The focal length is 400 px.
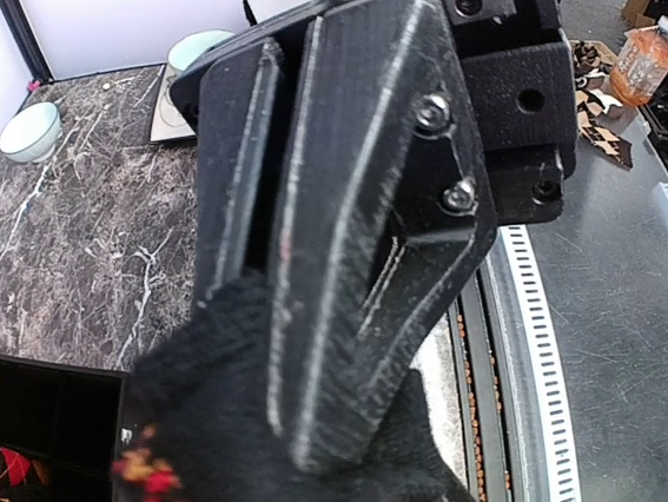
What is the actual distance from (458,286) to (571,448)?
15.62 inches

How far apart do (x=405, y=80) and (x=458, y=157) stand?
0.023 meters

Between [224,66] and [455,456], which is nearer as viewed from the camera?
[224,66]

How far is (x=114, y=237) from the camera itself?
0.451 metres

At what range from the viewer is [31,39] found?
589 millimetres

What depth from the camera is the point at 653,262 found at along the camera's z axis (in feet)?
1.508

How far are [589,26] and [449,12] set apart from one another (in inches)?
127.68

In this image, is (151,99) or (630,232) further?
(151,99)

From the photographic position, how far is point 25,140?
0.458m

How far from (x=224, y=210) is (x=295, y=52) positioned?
0.128 ft

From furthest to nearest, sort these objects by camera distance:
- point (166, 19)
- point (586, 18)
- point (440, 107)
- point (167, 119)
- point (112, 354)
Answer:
point (586, 18) > point (166, 19) > point (167, 119) > point (112, 354) > point (440, 107)

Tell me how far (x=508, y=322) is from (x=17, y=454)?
20.52 inches

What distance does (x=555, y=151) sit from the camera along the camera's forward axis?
87 millimetres

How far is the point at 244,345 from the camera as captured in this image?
0.049 m

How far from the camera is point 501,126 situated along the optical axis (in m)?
0.089

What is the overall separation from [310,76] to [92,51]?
867 mm

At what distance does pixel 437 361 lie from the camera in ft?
1.288

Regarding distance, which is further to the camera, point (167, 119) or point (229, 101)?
point (167, 119)

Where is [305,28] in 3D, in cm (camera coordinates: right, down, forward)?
(-0.6, -4.5, 7.3)

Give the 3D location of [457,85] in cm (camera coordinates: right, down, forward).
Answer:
(2.4, -3.2, 7.1)

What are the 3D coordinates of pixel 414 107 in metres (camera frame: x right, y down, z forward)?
(0.013, -0.022, 0.060)

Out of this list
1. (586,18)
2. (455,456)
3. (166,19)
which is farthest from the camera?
(586,18)

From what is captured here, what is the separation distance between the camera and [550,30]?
2.79 inches
